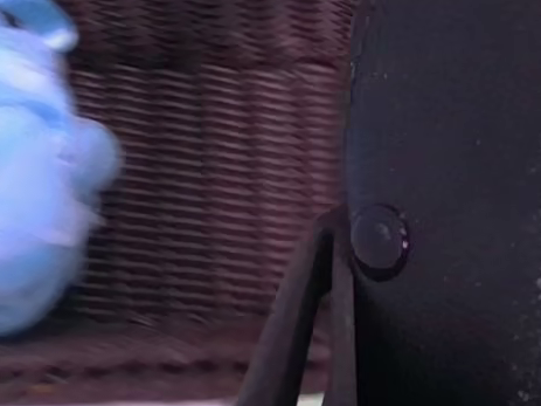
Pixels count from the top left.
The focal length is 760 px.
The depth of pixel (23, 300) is 0.262 m.
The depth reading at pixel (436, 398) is 0.086 m.
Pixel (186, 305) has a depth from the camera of 0.342 m.
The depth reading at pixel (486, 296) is 0.079 m.
